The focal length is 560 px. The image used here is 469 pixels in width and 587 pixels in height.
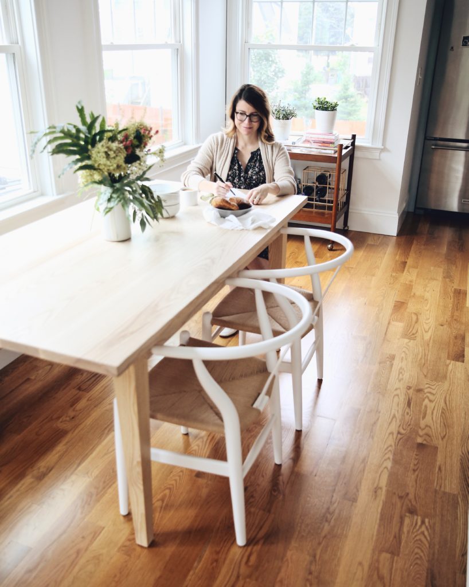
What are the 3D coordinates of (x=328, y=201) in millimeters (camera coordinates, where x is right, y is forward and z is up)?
(766, 4562, 747)

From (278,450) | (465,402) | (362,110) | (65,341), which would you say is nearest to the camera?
(65,341)

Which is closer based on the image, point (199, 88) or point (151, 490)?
point (151, 490)

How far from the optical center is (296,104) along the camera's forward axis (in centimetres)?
461

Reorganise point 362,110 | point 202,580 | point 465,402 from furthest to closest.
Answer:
point 362,110
point 465,402
point 202,580

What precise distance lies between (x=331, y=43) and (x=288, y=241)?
5.12 feet

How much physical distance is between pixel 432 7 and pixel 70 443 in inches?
165

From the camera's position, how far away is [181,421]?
1.61 metres

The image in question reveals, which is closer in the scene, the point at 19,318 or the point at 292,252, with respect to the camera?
the point at 19,318

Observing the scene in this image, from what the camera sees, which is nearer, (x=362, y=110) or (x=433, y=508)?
(x=433, y=508)

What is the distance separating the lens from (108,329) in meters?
1.42

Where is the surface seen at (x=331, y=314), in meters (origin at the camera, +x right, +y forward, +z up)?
(0.56, 3.23, -0.12)

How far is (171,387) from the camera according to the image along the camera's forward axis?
1733 mm

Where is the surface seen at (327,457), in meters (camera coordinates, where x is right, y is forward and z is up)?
(0.35, 2.12, -0.62)

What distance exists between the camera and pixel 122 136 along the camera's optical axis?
1.82 metres

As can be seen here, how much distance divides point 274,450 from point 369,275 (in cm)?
202

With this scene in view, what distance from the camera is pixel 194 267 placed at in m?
1.82

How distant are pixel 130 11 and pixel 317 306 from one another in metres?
2.38

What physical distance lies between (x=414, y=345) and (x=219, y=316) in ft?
4.15

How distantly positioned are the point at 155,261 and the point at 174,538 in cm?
88

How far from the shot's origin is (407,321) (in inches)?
125

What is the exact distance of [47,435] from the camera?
7.20ft

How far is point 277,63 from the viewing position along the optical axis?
4547mm
